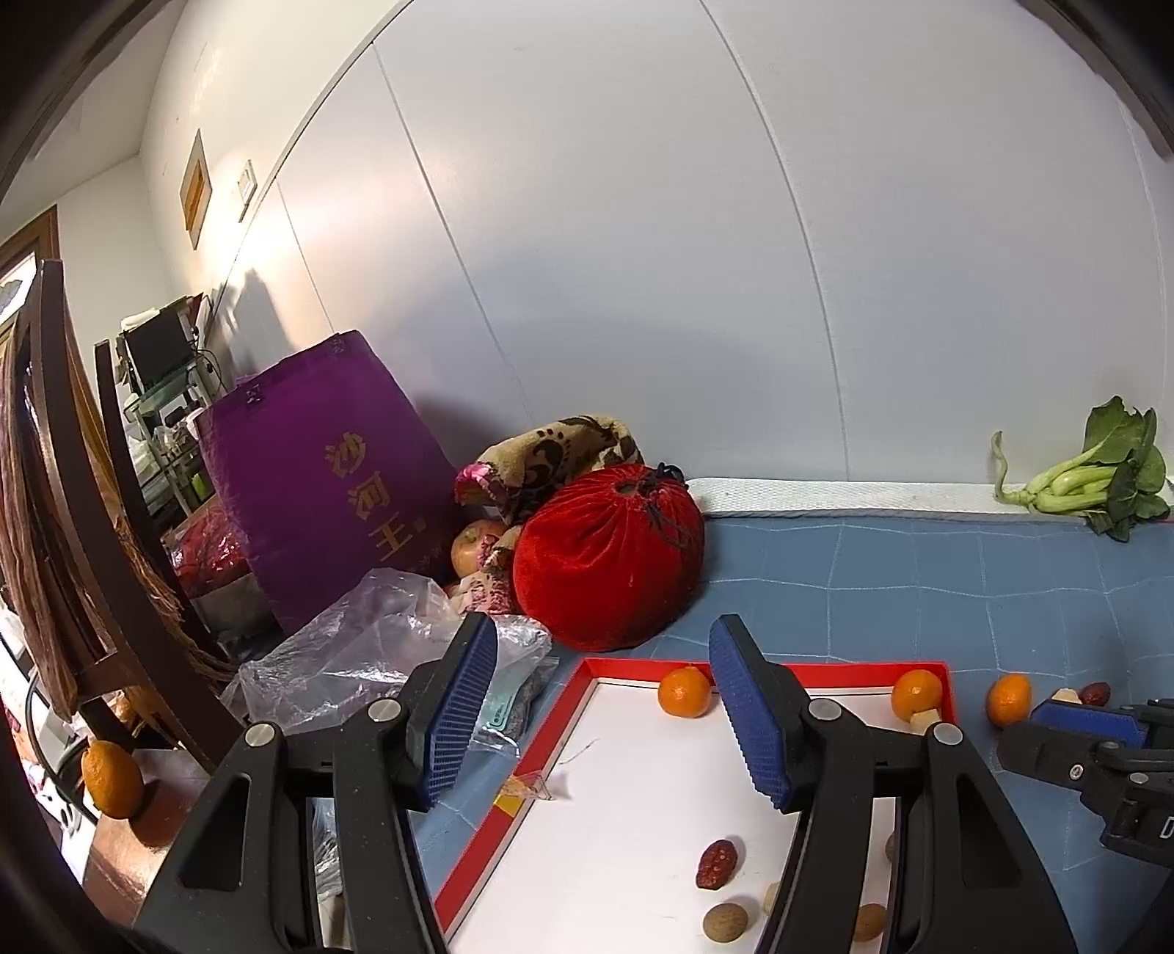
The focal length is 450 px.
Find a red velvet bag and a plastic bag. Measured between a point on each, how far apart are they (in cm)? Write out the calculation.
Red velvet bag: pixel (609, 558), depth ~ 34.4 cm
Plastic bag: pixel (360, 647), depth ~ 33.7 cm
Difference across the image ~ 22.9 cm
Depth difference = 34.4 - 33.7 = 0.7 cm
Straight-line distance = sqrt(difference across the image**2 + depth difference**2) = sqrt(22.9**2 + 0.7**2) = 22.9 cm
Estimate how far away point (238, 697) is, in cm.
31.5
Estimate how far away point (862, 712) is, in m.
0.23
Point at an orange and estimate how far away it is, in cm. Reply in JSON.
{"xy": [919, 690], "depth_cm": 19.7}
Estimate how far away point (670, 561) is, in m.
0.34
